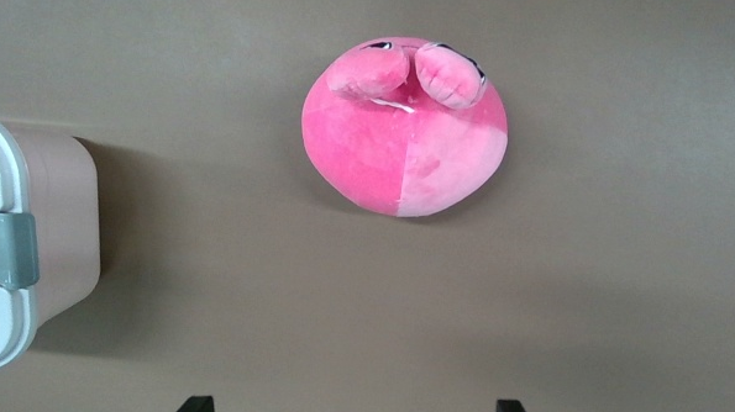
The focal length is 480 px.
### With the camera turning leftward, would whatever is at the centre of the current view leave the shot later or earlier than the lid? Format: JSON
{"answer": "earlier"}

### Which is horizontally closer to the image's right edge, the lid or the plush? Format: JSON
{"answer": "the plush"}

